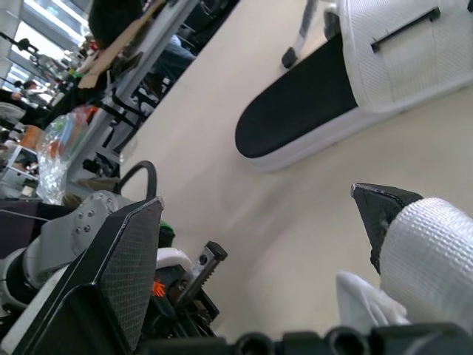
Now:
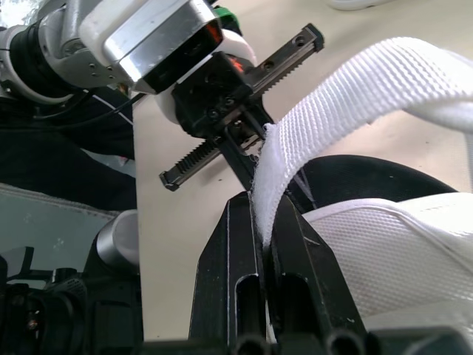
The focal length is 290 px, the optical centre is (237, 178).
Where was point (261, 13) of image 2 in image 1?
[209, 176]
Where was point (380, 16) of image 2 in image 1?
[291, 179]
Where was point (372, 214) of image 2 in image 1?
out of view
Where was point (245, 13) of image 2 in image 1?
[198, 176]
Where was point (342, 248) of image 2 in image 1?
out of view
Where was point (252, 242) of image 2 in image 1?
on the gripper
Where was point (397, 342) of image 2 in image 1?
on the gripper
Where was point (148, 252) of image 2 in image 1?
out of view
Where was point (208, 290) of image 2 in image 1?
on the gripper
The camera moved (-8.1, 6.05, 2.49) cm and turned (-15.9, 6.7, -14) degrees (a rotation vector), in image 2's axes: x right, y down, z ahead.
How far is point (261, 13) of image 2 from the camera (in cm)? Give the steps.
Match in image 1: (209, 176)
Lens distortion: small
Corrected for the turn = (209, 176) rotated by (15.9, -6.7, 14) degrees = (184, 81)
Parallax in x = 184 - 261 = -77 px
Pixels from centre = 184 - 237 = -53 px
Depth = (focal length × move right - pixels from centre × move ahead) / parallax = (290 × (-8.1) - (-53) × 2.49) / (-77) = (-2349 - (-131.97)) / (-77) = -2217.03 / (-77) = 28.8 cm
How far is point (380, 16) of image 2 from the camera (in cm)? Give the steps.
Match in image 1: (291, 179)
Lens distortion: small
Corrected for the turn = (291, 179) rotated by (15.9, -6.7, 14) degrees = (266, 107)
Parallax in x = 266 - 380 = -114 px
Pixels from centre = 266 - 237 = 29 px
Depth = (focal length × move right - pixels from centre × move ahead) / parallax = (290 × (-8.1) - 29 × 2.49) / (-114) = (-2349 - 72.21) / (-114) = -2421.21 / (-114) = 21.2 cm
